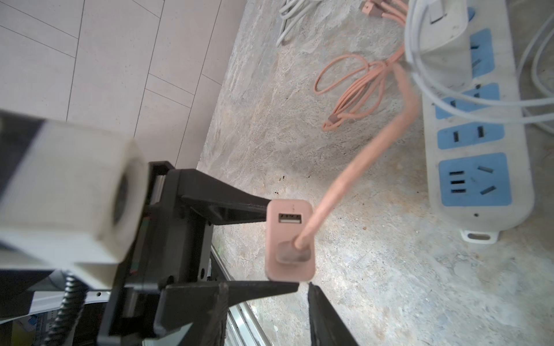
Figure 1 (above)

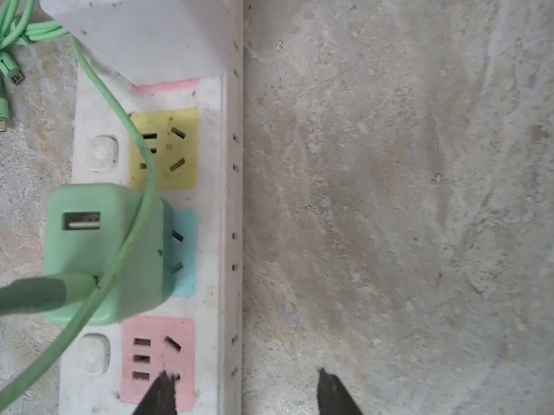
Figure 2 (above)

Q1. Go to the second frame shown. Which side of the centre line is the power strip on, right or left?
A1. Left

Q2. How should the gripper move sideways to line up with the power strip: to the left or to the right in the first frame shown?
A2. Right

